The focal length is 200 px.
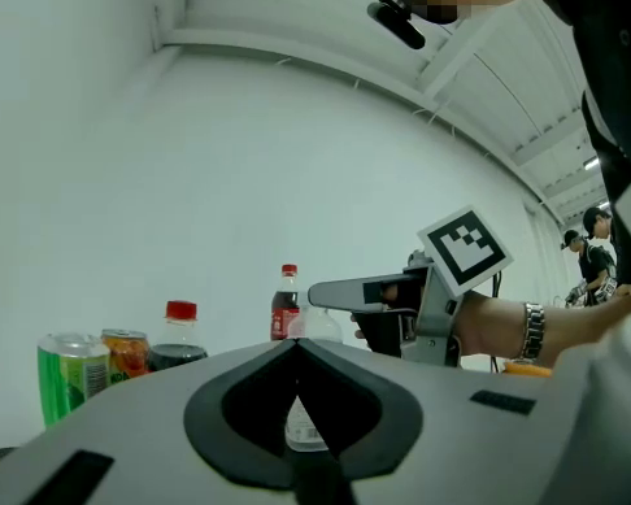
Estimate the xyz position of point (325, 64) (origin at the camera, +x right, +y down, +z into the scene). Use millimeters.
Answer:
(100, -1272, 1011)

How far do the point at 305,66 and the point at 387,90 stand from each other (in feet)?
2.24

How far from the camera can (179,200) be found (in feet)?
2.01

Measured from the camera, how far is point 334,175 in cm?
89.9

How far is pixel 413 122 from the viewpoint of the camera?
1334mm

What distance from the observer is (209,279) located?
0.60 metres

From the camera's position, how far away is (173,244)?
0.57 meters

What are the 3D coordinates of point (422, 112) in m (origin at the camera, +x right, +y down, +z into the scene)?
(0.962, -1.196, 1.385)

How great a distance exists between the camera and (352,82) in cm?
120.4

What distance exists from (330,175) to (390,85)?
3.396ft

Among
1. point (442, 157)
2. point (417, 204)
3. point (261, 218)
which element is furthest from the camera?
point (442, 157)

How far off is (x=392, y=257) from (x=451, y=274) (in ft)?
2.61

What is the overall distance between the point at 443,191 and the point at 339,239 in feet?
3.06

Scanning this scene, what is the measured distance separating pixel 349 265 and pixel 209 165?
0.71 meters

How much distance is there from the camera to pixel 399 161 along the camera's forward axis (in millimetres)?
1110

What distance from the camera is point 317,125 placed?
0.96 metres

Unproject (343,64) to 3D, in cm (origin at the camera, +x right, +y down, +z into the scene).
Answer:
(22.5, -127.0, 101.0)

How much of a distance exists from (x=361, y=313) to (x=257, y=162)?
789 mm

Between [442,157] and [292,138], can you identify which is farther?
[442,157]

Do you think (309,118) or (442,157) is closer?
(309,118)

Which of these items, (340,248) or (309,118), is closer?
(340,248)

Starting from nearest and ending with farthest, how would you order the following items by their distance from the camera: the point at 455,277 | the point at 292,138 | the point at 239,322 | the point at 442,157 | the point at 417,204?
the point at 455,277 < the point at 239,322 < the point at 292,138 < the point at 417,204 < the point at 442,157

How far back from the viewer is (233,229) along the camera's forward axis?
671 millimetres
